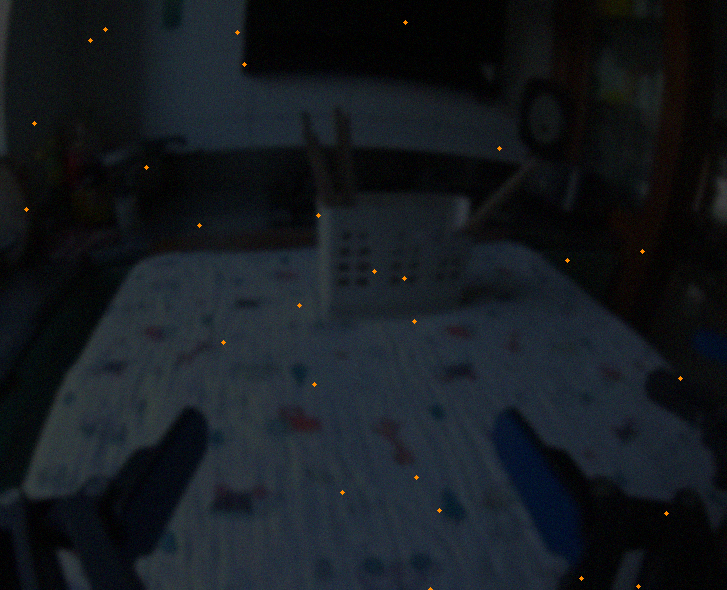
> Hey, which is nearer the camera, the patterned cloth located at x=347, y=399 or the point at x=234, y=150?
patterned cloth located at x=347, y=399
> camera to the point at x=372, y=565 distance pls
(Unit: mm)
186
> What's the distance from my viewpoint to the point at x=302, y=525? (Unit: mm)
209
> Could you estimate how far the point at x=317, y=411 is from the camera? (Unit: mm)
306
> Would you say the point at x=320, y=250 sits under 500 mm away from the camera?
yes
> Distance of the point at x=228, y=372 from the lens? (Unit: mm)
340
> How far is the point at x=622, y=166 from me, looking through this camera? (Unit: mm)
1003
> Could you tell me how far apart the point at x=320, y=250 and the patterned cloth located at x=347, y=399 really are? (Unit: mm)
171
